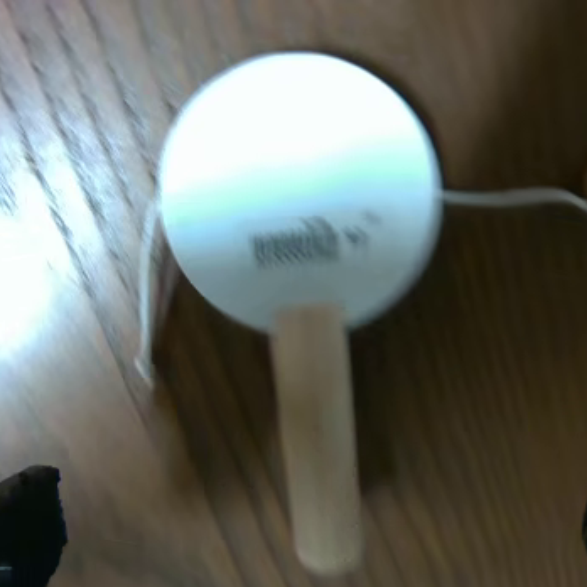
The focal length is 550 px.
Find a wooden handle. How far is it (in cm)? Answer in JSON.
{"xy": [309, 348], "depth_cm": 10.7}
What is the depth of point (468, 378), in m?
0.125
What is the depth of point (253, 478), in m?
0.132
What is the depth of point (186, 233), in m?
0.100
